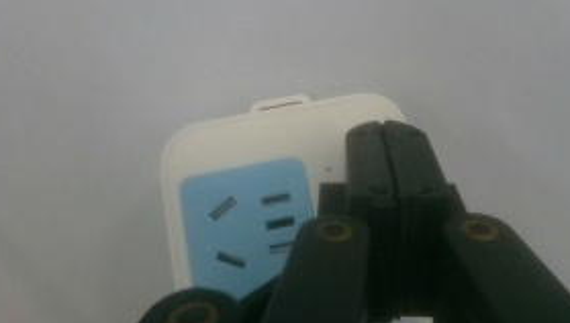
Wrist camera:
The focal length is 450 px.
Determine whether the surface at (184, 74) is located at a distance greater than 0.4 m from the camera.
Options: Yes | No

No

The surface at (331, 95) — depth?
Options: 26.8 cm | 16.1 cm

16.1 cm

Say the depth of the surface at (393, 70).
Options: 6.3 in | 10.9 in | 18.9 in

6.3 in

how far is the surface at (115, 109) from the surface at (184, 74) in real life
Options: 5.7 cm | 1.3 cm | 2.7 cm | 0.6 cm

2.7 cm

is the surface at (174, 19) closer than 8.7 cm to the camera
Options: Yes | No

No

